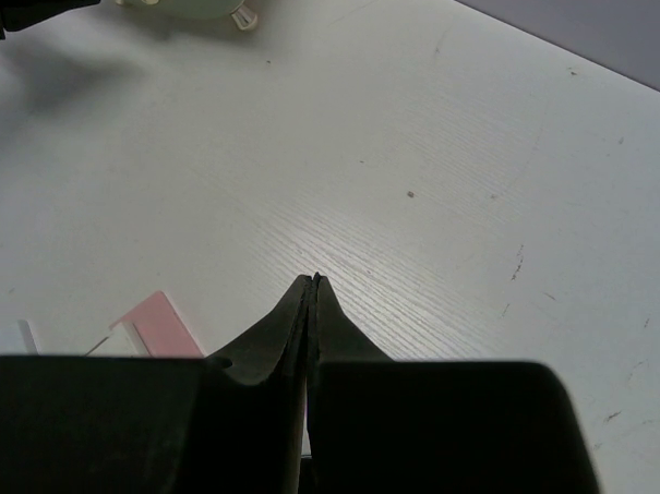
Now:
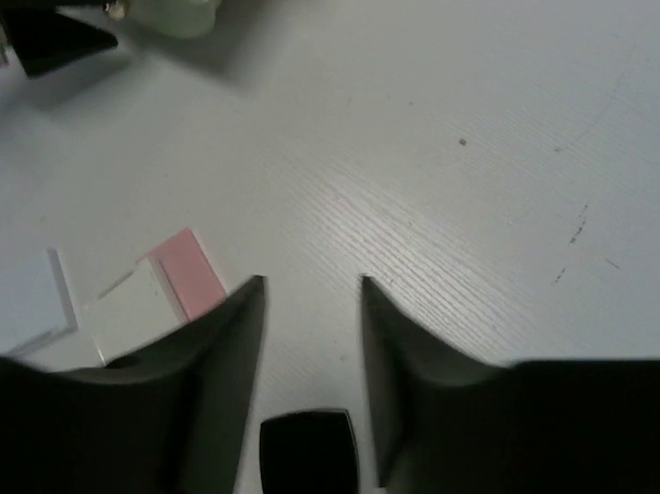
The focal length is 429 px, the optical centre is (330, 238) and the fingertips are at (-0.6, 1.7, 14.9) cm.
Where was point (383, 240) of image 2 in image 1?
[345, 289]
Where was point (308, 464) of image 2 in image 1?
out of view
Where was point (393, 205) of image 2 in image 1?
[352, 256]
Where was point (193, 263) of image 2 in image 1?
[167, 324]
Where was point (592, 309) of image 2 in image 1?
[536, 338]
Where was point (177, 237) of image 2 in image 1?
[150, 300]
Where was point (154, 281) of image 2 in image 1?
[129, 346]
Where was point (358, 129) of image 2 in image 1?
[315, 187]
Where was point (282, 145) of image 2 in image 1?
[245, 205]
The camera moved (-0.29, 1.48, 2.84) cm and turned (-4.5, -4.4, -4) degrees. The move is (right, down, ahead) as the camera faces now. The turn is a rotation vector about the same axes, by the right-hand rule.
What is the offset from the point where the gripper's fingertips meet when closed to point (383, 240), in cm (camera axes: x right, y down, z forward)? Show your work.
In image 1: (345, 289)
Lens distortion: small
With the camera's turn undone = (345, 289) rotated by (4.5, 4.4, 4) degrees = (376, 257)
Shift in y = 257 - 240 = 17 px
Pixels from centre = 257 - 238 = 19 px
Depth = (focal length * move down - pixels from centre * move ahead) / shift = (429 * 1.48 - 19 * 2.84) / 17 = (634.92 - 53.96) / 17 = 580.96 / 17 = 34.2 cm
Right of the camera = (x - centre x) * depth / focal length = (383 - 330) * 34.2 / 429 = 4.2 cm
Down from the camera = (y - centre y) * depth / focal length = (240 - 238) * 34.2 / 429 = 0.2 cm
Offset = (right, down, depth) - fingertips = (4.2, 0.2, 34.2) - (-0.6, 1.7, 14.9) = (4.8, -1.5, 19.3) cm
Between the fingers? no
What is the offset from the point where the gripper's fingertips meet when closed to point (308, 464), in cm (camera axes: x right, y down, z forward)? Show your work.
In image 1: out of view, so can't triangulate
Estimated depth: about 28.8 cm
Right of the camera = (x - centre x) * depth / focal length = (308 - 330) * 28.8 / 429 = -1.5 cm
Down from the camera = (y - centre y) * depth / focal length = (464 - 238) * 28.8 / 429 = 15.2 cm
Offset = (right, down, depth) - fingertips = (-1.5, 15.2, 28.8) - (-0.6, 1.7, 14.9) = (-0.9, 13.5, 13.9) cm
Between the fingers? no
